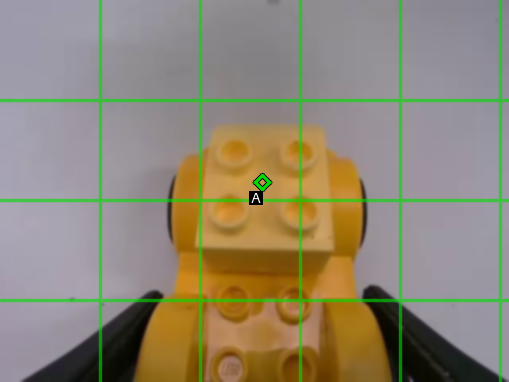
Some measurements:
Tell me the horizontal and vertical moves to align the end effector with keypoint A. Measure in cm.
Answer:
0.0 to the left, 4.0 up
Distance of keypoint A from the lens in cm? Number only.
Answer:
8.0
